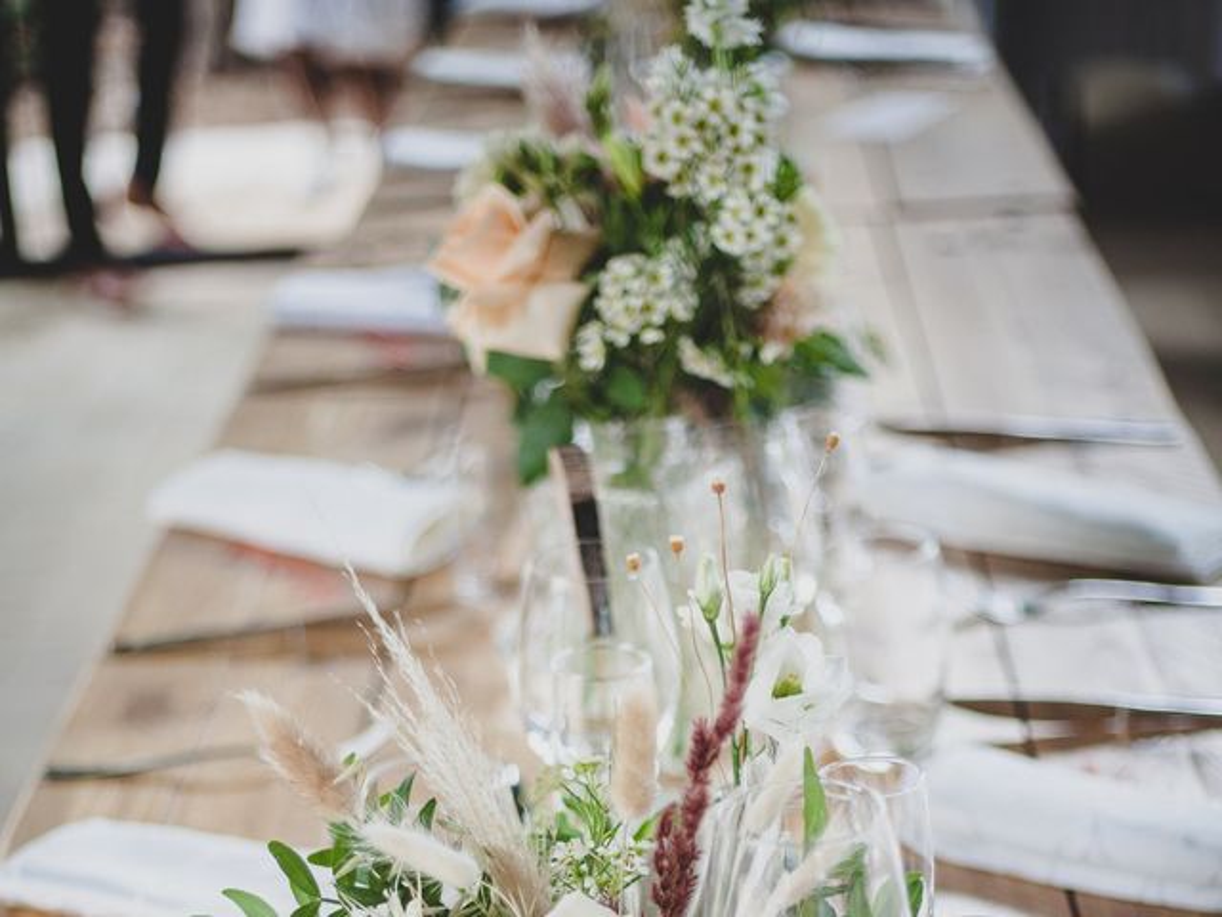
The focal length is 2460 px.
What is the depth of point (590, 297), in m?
1.374
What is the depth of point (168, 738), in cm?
133.1
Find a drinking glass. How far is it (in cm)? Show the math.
Location: (888, 635)
Edge pixels: (881, 522), (894, 753)
Apparent size = sqrt((894 - 881)**2 + (753 - 522)**2) = 231 px
True size ~ 12.3 cm
Distance = focal length * true size / apparent size = 2460 * 12.3 / 231 = 131.0 cm
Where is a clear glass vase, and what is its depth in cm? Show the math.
Location: (686, 474)
Edge pixels: (594, 482), (816, 488)
Apparent size = sqrt((816 - 594)**2 + (488 - 482)**2) = 222 px
True size ~ 12.2 cm
Distance = focal length * true size / apparent size = 2460 * 12.2 / 222 = 135.2 cm
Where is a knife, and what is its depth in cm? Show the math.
Location: (1037, 426)
Edge pixels: (877, 419), (1179, 434)
Apparent size = sqrt((1179 - 877)**2 + (434 - 419)**2) = 302 px
True size ~ 20.3 cm
Distance = focal length * true size / apparent size = 2460 * 20.3 / 302 = 165.4 cm
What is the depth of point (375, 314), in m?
1.924
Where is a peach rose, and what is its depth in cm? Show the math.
Location: (512, 277)
Edge pixels: (484, 190), (539, 358)
Apparent size = sqrt((539 - 484)**2 + (358 - 190)**2) = 177 px
True size ~ 9.7 cm
Distance = focal length * true size / apparent size = 2460 * 9.7 / 177 = 134.8 cm
